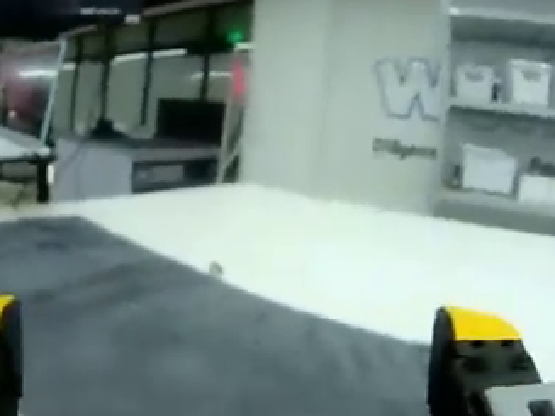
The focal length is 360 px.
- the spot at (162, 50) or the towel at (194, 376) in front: The towel at (194, 376).
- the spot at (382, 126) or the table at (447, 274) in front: The table at (447, 274).
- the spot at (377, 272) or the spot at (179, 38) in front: The spot at (377, 272).
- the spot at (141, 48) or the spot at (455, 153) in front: The spot at (455, 153).
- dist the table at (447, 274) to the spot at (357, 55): 248 centimetres.
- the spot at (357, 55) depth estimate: 268 centimetres.
